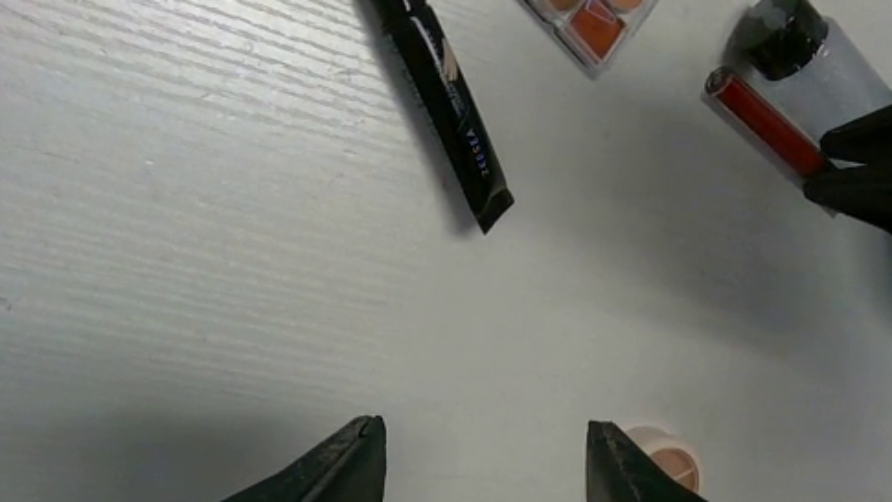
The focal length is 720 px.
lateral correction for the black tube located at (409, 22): left
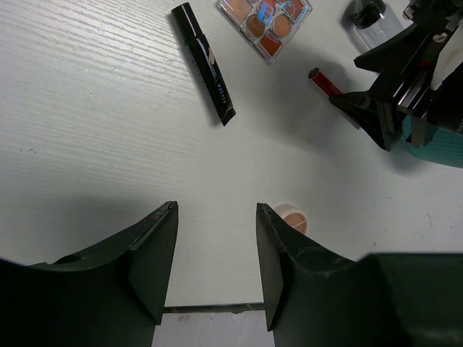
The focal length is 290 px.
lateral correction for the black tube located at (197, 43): left
